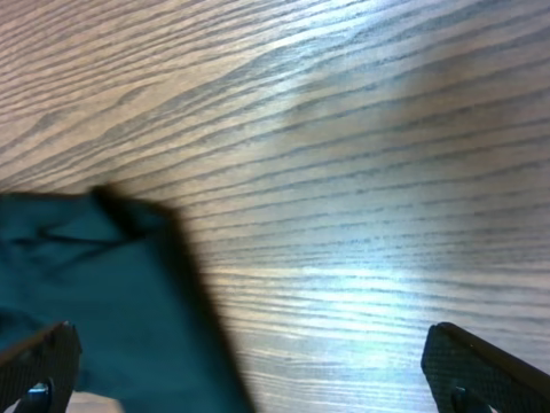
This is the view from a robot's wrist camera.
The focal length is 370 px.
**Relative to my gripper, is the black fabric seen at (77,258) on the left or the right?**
left

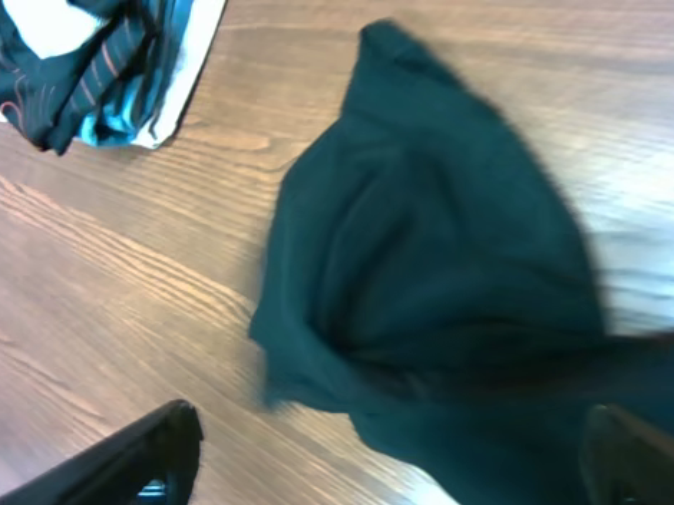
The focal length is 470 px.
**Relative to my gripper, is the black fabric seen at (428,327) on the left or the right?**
right

